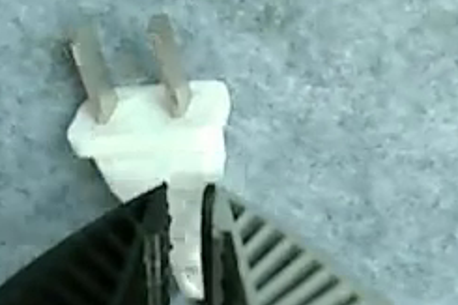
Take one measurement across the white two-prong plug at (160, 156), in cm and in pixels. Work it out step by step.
Physical size ≈ 2.4 cm
Opposite edges: (77, 154), (224, 158)
Size in pixels = sqrt((224 - 77)^2 + (158 - 154)^2) = 147 px
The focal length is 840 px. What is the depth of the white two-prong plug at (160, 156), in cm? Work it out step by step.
Depth = focal length * physical size / size in pixels = 840 * 2.4 / 147 = 13.7 cm
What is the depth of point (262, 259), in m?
0.111
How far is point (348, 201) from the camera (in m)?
0.149
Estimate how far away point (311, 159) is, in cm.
14.6
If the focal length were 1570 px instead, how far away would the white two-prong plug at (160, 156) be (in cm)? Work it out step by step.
Depth = focal length * physical size / size in pixels = 1570 * 2.4 / 147 = 25.6 cm
